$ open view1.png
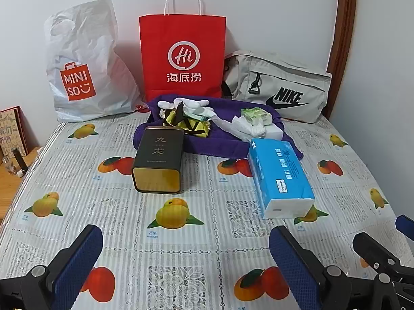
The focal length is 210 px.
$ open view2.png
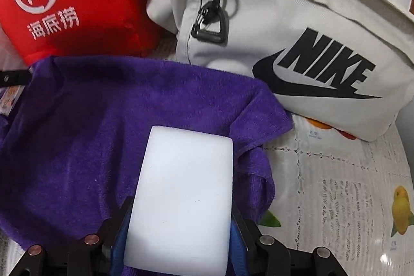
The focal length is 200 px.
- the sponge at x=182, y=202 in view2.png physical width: 51 mm
